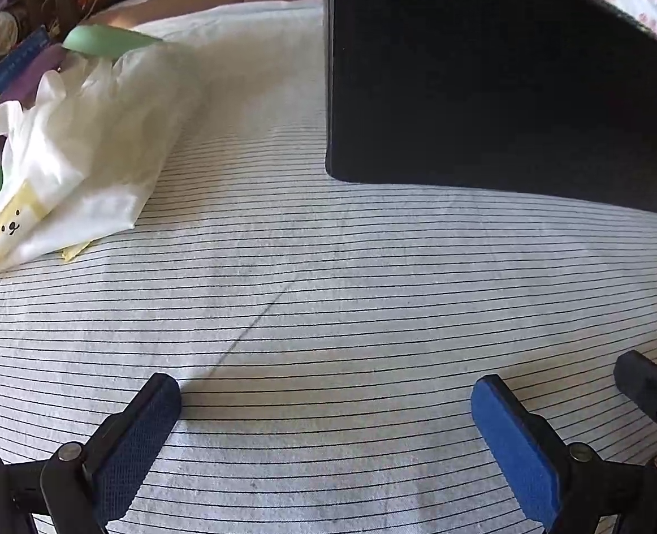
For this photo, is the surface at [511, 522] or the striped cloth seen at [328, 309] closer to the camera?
The surface at [511, 522]
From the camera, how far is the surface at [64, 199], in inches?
5.6 inches
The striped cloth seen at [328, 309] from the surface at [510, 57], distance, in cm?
13.1 centimetres
